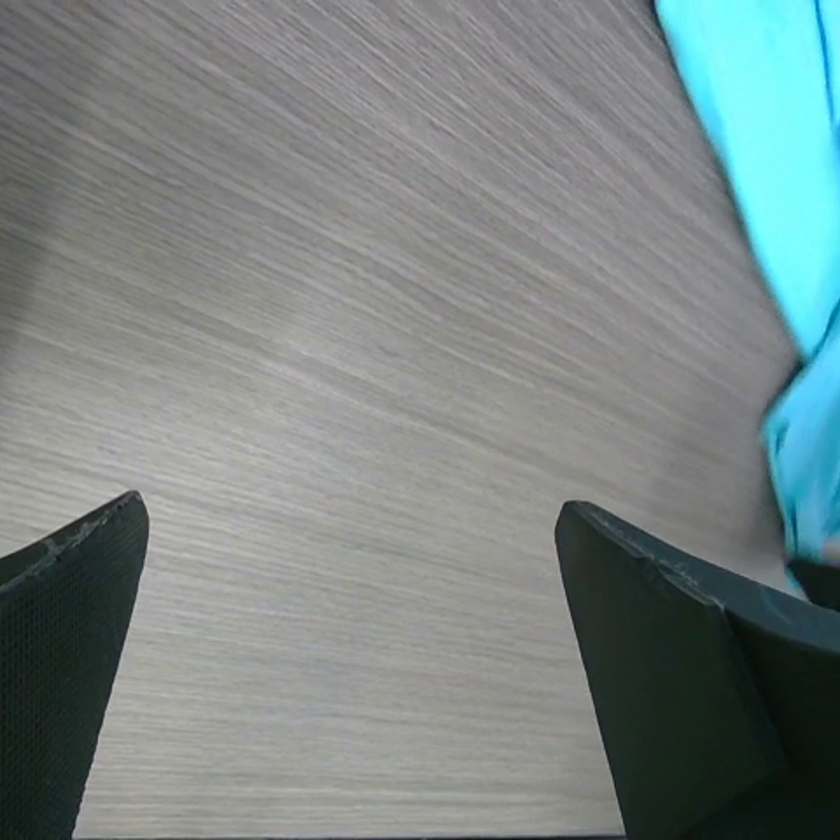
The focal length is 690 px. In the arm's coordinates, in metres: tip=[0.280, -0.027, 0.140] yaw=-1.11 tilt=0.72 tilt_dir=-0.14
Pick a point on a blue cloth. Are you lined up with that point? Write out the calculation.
Blue cloth: pixel (809, 88)
Where the gripper would land if lowered vertically: (205, 381)
Gap right in the picture: about 0.323 m
Gap up in the picture: about 0.127 m
Picture right, in the arm's axes = (cos(yaw), sin(yaw)) = (cos(-1.11), sin(-1.11)) = (0.445, -0.896)
Picture up, in the arm's axes = (-sin(yaw), cos(yaw)) = (0.896, 0.445)
Move = gap right * picture right + gap up * picture up = 0.323 * (0.445, -0.896) + 0.127 * (0.896, 0.445) = (0.258, -0.233) m
Target = tip + move = (0.280, -0.027) + (0.258, -0.233) = (0.538, -0.260) m
Length of the move = sqrt(0.258^2 + (-0.233)^2) = 0.348 m
Lined up (within 0.02 m)? 0.348 >= 0.02, so no
